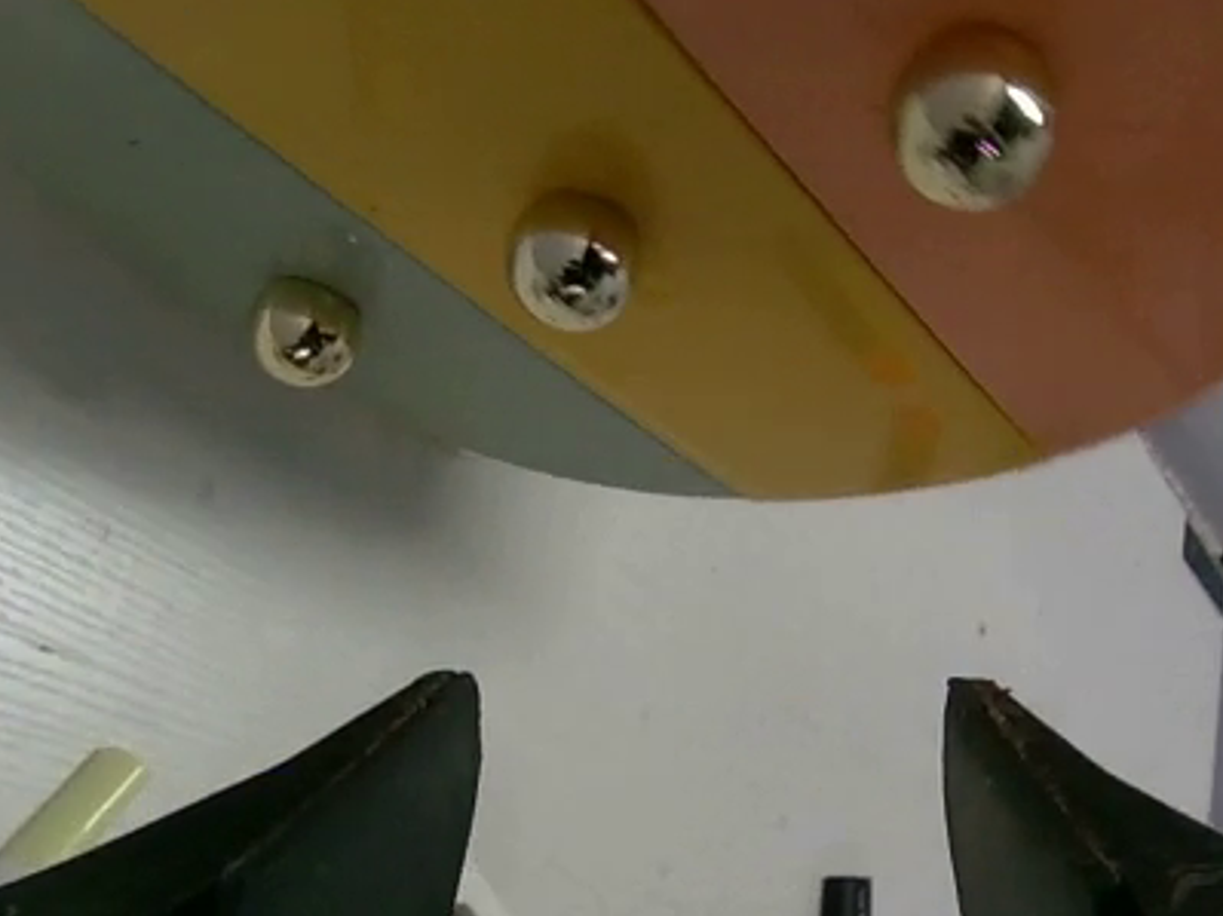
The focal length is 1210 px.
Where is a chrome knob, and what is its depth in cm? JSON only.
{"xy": [973, 111], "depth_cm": 15.3}
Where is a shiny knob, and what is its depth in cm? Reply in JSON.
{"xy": [304, 323], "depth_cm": 24.3}
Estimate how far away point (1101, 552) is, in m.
0.750
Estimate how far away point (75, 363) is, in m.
0.268
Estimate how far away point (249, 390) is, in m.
0.301
